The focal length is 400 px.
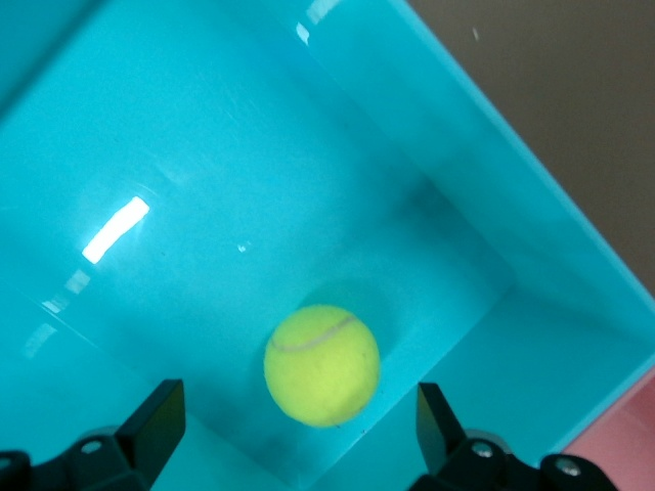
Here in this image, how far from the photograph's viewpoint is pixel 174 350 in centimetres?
24.7

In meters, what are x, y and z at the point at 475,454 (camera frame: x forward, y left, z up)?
(0.102, -0.038, -0.054)

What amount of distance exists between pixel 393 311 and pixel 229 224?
0.388ft

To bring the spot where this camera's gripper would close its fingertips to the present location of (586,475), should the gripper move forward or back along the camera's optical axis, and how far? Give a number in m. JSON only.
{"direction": "back", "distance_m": 0.071}

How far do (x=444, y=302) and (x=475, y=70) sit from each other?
147mm

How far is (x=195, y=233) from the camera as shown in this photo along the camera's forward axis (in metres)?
0.24

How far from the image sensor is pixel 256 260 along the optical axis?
9.59 inches

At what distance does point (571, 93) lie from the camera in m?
0.25

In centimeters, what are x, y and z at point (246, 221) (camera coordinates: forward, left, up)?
(23.8, 5.0, 1.5)

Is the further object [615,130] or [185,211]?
[615,130]

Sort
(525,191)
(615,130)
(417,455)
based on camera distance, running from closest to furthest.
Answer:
1. (525,191)
2. (417,455)
3. (615,130)

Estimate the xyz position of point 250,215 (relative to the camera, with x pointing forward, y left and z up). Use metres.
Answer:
(0.238, 0.048, 0.019)

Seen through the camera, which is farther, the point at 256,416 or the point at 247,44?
the point at 256,416

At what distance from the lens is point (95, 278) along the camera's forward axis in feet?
0.77

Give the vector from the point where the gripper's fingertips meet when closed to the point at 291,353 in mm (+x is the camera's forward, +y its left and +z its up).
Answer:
(60, 11, 0)

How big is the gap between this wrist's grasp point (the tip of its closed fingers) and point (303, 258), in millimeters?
99

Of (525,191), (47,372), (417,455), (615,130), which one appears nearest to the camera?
(525,191)

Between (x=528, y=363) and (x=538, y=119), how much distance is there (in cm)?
15.1

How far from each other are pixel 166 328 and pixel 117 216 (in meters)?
0.07

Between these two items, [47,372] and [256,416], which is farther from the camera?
[256,416]

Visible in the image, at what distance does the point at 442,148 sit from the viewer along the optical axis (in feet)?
0.65

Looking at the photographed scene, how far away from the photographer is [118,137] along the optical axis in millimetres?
221

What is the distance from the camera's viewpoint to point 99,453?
103mm

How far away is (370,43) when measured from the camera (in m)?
0.17

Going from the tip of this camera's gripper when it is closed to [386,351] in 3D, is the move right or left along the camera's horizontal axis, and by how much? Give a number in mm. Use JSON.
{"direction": "right", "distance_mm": 48}

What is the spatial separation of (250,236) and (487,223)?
142mm

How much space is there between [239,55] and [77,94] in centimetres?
9.1
